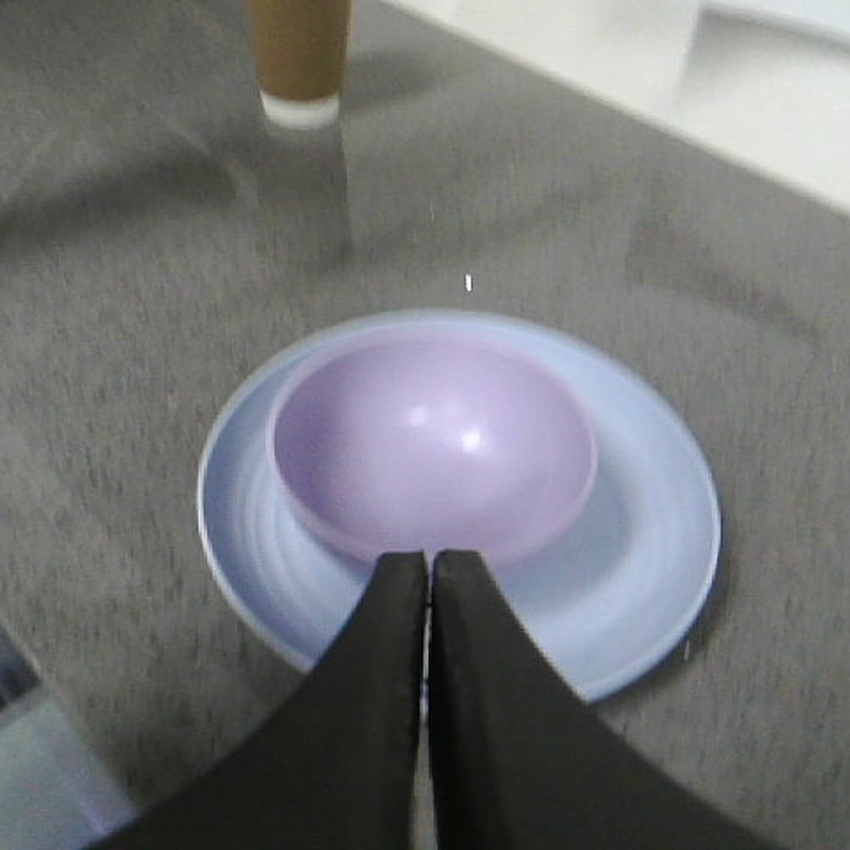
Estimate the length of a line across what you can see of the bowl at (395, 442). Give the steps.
Physical size ≈ 13.4 cm
Edges: (267, 439), (595, 448)
Size in the image = √((595 − 267)² + (448 − 439)²) = 328 px
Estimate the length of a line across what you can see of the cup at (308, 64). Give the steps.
Physical size ≈ 6.5 cm
Edges: (255, 64), (344, 64)
Size in the image = 344 − 255 = 89 px
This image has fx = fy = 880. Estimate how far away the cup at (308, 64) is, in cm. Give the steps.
Depth = focal length × physical size ÷ size in the image = 880 × 6.5 ÷ 89 = 64.3 cm
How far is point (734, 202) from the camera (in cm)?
62.9
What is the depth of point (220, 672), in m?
0.340
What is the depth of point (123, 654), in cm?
34.2
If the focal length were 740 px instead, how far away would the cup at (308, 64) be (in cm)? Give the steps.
Depth = focal length × physical size ÷ size in the image = 740 × 6.5 ÷ 89 = 54.0 cm
